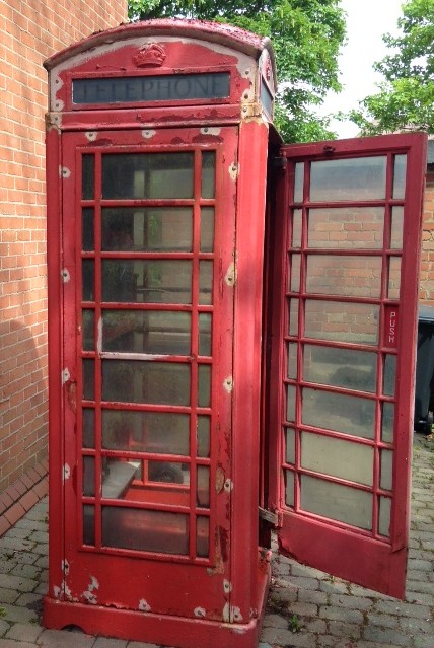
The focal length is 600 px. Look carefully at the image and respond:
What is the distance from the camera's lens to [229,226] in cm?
288

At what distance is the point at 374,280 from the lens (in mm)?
3211

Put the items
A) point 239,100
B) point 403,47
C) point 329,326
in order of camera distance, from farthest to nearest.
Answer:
point 403,47, point 329,326, point 239,100

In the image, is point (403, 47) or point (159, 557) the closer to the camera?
point (159, 557)

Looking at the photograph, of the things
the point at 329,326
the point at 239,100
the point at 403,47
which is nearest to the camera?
the point at 239,100

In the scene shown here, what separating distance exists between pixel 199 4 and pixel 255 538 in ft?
53.3

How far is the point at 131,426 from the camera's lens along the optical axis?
3.13 metres

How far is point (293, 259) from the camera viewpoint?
3.47 metres

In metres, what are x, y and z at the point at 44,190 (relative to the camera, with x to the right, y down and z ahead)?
(-1.54, -1.19, 5.37)

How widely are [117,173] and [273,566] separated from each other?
277 cm

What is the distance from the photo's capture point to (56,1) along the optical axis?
5.41 m

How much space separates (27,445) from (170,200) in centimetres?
310

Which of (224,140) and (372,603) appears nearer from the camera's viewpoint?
(224,140)

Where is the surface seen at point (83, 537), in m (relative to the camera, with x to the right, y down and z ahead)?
(-0.72, 1.15, 3.24)

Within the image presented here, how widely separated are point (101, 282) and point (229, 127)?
988 millimetres

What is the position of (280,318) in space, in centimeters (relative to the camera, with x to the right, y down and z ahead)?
(37, -3, 350)

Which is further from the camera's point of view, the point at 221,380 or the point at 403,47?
the point at 403,47

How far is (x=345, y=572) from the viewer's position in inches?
133

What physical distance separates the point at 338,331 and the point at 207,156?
1203 mm

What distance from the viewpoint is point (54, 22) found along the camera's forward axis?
539cm

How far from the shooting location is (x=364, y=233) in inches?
127

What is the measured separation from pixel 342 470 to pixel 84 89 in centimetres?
244

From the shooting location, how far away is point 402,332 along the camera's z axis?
10.2ft
